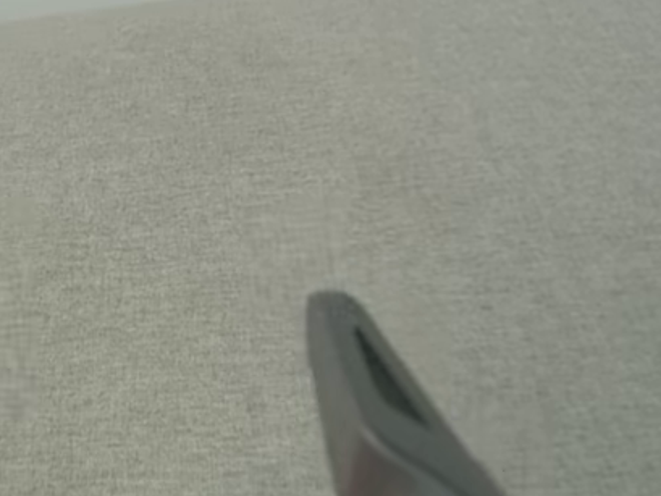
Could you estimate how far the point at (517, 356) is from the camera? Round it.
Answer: Around 26 centimetres.
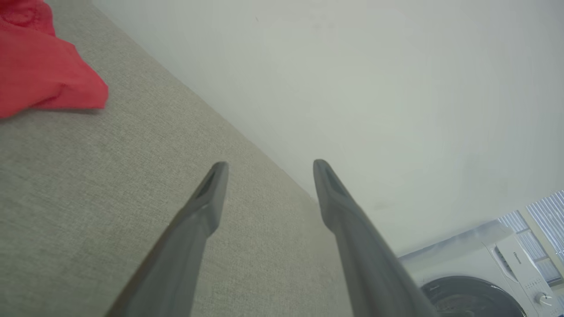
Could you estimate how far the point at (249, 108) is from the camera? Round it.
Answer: Around 60 centimetres.
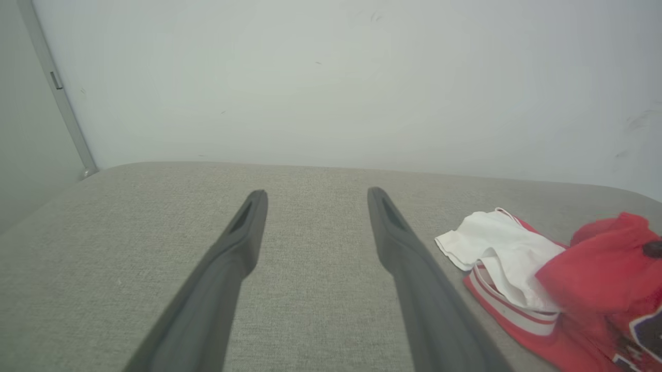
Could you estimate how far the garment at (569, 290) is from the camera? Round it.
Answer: Around 18 centimetres.
